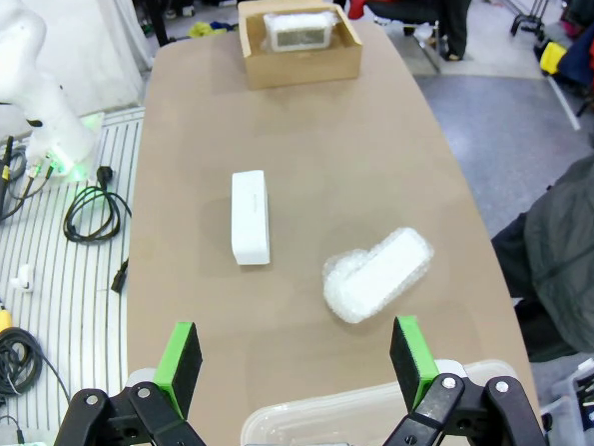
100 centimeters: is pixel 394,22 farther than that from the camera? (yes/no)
Yes

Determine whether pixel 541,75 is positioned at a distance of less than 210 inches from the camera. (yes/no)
Yes

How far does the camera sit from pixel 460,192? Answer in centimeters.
Looks like 60.5 centimeters.

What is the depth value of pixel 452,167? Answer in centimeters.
63.1 centimeters from the camera.

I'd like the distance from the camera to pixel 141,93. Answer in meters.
Estimated at 1.997 meters.

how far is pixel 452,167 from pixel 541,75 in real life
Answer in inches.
It comes to 100.7 inches.

